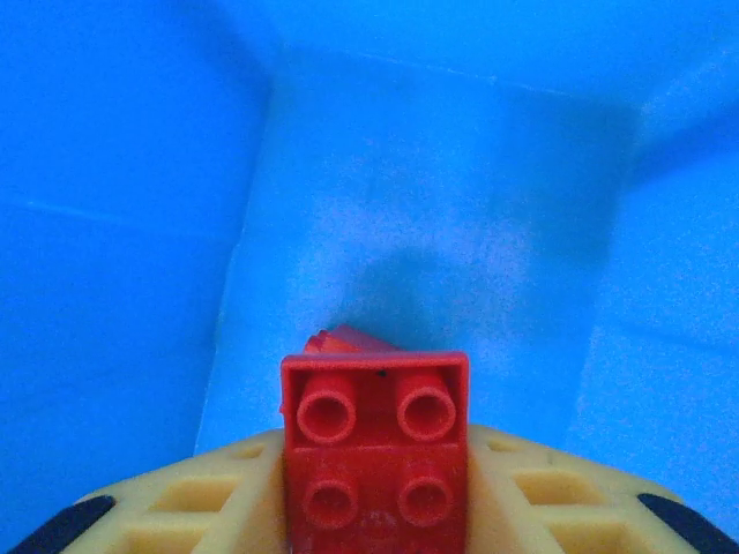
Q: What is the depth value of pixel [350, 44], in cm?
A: Roughly 14.9 cm from the viewpoint.
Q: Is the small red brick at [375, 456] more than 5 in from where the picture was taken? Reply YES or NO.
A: NO.
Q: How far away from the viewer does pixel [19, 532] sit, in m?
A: Approximately 0.087 m.
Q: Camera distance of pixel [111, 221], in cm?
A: 9.4 cm, roughly.
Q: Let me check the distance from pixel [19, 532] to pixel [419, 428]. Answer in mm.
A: About 81 mm.
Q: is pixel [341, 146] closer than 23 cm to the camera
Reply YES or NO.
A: YES.
